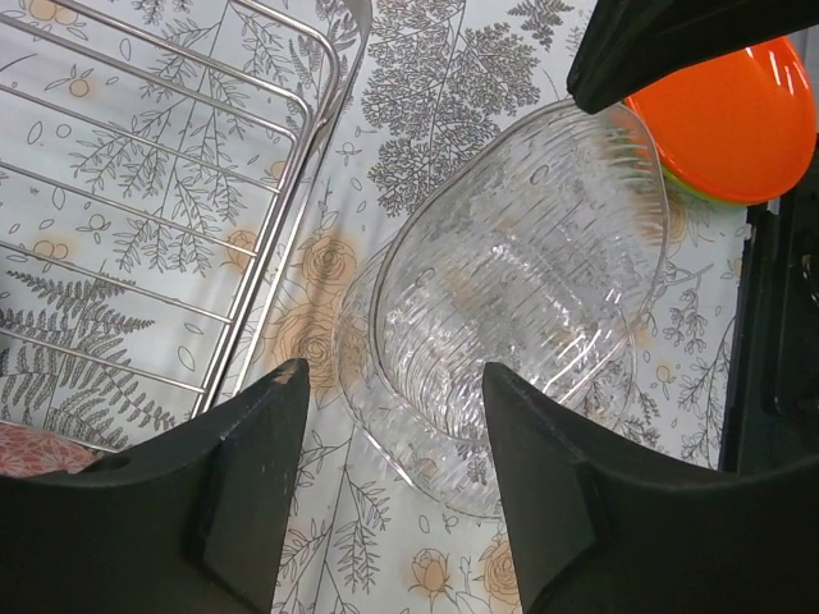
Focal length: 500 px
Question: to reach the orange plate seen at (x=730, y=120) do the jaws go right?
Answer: Yes.

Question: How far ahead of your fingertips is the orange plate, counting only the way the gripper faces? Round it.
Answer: 8 inches.

